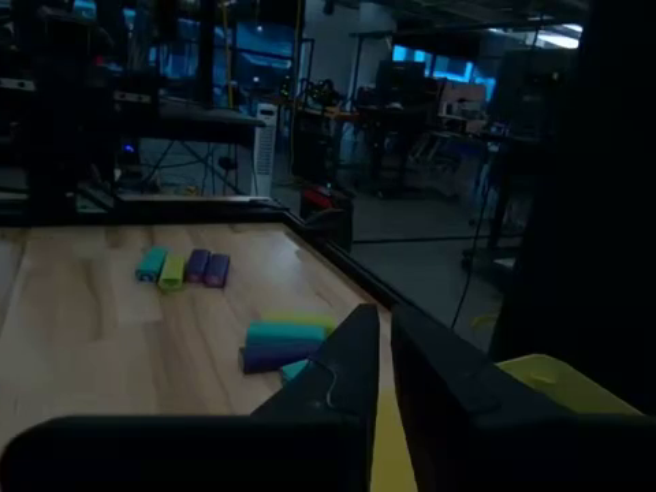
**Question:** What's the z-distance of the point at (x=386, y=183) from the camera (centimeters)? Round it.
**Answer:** 494cm

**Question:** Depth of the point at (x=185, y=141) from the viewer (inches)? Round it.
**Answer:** 43in

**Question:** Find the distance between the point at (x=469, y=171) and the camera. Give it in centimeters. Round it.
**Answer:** 481cm

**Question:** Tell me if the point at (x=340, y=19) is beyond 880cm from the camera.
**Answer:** No

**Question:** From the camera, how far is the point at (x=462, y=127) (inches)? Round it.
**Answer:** 177in

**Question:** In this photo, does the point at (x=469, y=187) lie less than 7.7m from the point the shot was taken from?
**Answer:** Yes

